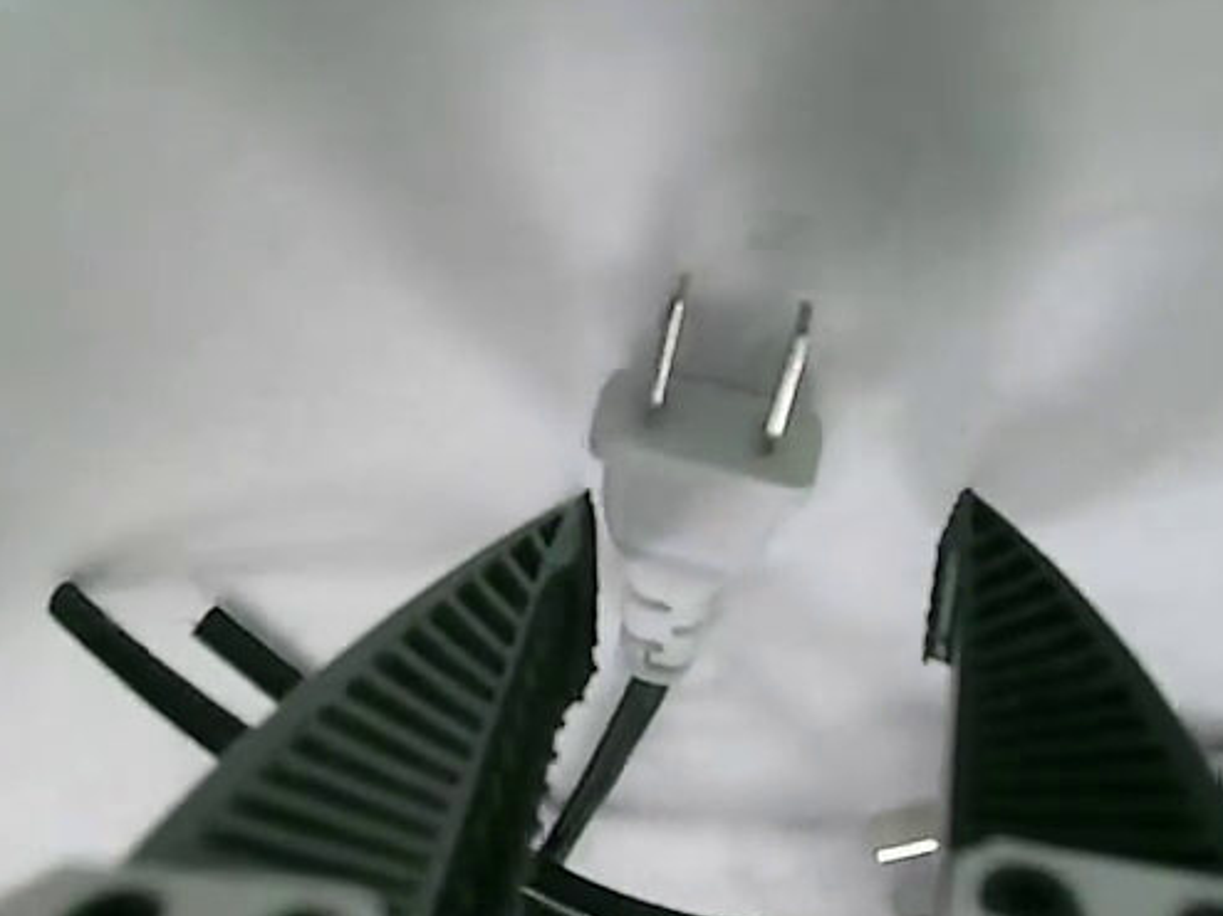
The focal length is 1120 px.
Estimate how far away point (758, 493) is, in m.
0.12
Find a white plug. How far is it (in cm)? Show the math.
Pixel: (709, 464)
Edges: (597, 405), (772, 526)
Span in pixels = sqrt((772 - 597)**2 + (526 - 405)**2) = 213 px
True span ~ 2.3 cm
Depth = focal length * true span / span in pixels = 1120 * 2.3 / 213 = 12.1 cm
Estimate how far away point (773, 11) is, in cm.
10.5
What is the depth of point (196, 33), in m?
0.12
